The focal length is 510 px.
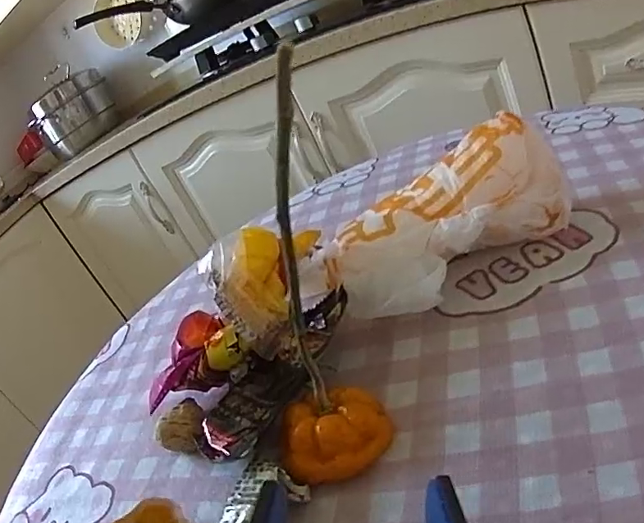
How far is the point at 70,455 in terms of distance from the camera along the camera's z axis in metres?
0.247

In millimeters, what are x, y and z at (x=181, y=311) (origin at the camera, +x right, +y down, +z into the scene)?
(-93, 30, 326)

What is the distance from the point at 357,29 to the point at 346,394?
0.712 m

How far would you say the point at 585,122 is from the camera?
0.316 metres

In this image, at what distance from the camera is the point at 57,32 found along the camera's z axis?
5.086 ft

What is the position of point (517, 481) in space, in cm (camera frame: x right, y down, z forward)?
(5.9, 6.4, 13.3)

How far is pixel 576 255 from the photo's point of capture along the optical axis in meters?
0.208

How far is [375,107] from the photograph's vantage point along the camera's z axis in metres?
0.822

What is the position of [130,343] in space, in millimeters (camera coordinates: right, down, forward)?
(-130, 51, 322)

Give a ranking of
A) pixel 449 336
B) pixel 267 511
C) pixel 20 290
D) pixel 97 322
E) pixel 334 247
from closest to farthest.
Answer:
pixel 267 511, pixel 449 336, pixel 334 247, pixel 20 290, pixel 97 322

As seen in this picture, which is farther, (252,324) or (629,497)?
(252,324)

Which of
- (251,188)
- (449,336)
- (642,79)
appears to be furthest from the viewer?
(251,188)

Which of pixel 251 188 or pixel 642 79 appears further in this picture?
pixel 251 188

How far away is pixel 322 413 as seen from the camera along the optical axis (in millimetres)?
170

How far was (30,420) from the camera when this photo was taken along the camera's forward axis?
3.596 ft

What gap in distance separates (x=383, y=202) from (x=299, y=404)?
0.356ft

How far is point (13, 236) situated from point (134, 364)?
111.1 centimetres

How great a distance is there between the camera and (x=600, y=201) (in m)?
0.235

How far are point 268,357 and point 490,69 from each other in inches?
26.38

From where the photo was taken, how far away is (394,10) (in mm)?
730

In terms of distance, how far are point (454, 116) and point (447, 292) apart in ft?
2.084

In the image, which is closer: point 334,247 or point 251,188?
point 334,247

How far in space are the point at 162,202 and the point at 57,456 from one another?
0.919 metres
